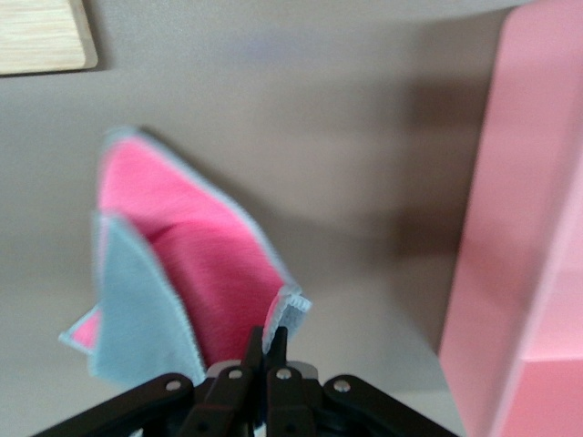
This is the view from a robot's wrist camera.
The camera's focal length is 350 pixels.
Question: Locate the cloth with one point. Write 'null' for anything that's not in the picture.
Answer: (196, 264)

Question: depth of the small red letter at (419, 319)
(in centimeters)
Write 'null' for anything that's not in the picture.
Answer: null

